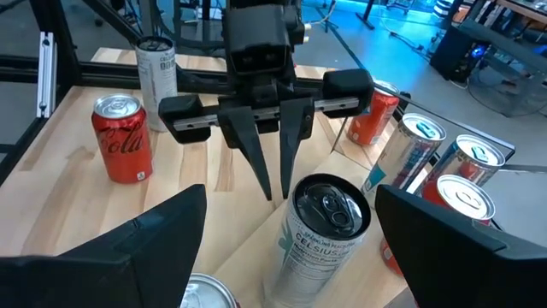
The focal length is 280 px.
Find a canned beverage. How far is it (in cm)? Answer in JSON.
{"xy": [419, 136], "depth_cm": 31.1}
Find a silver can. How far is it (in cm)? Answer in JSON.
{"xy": [472, 159], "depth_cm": 29.6}
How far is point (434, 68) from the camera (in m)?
3.221
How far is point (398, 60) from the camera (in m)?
3.277
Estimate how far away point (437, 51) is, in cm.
317.8
